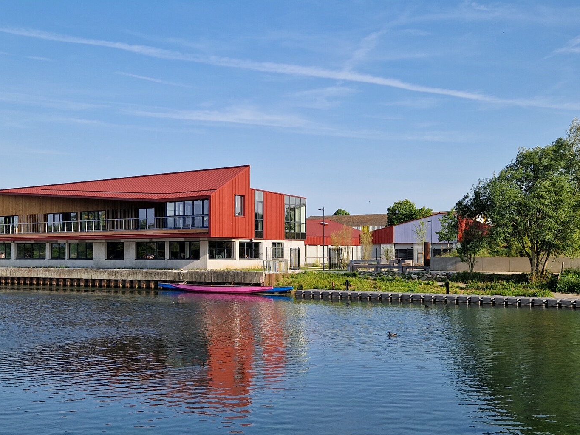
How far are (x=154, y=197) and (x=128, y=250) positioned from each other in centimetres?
668

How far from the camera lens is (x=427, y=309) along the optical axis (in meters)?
40.2

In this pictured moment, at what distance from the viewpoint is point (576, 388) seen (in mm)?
20003

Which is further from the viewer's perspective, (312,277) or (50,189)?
(50,189)

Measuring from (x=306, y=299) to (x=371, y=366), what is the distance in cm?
2440

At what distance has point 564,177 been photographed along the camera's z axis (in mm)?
45099

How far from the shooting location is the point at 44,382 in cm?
2048

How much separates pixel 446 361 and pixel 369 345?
3.94 m

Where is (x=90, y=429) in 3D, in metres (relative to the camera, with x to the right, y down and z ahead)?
(-4.76, 5.06, 15.64)

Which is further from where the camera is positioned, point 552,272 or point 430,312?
point 552,272

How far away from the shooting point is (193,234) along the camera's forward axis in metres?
57.1

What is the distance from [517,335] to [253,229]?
35635mm

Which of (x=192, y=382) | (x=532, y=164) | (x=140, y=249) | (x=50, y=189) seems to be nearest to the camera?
(x=192, y=382)

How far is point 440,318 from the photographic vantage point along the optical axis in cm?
3554

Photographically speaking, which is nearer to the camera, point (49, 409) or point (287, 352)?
point (49, 409)

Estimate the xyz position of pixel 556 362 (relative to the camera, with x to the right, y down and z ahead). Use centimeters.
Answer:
(953, 518, 2379)

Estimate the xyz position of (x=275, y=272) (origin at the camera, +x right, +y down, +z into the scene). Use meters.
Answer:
(-1.15, 4.49, 53.36)

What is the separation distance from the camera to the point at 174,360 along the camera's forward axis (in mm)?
23936

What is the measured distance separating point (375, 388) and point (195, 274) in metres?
37.1

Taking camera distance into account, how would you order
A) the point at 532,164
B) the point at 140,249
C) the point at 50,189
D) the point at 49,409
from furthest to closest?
the point at 50,189 → the point at 140,249 → the point at 532,164 → the point at 49,409

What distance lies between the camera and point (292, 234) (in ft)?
227

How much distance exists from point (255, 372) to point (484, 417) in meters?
8.07

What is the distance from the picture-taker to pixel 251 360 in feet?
79.5
